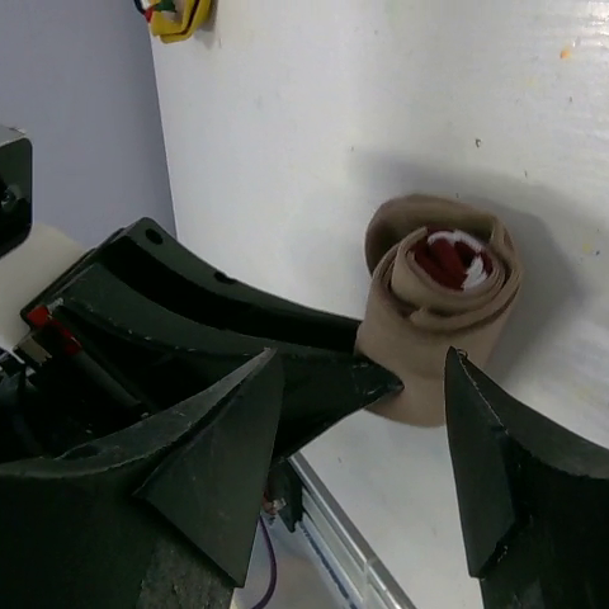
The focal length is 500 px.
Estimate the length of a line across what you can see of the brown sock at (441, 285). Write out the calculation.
Actual size ≈ 8.9 cm
Edge pixels: (429, 425), (449, 200)
Size in the image = sqrt((449 - 429)^2 + (425 - 200)^2) = 226 px
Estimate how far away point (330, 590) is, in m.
0.42
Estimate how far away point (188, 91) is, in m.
0.47
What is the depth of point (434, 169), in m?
0.21
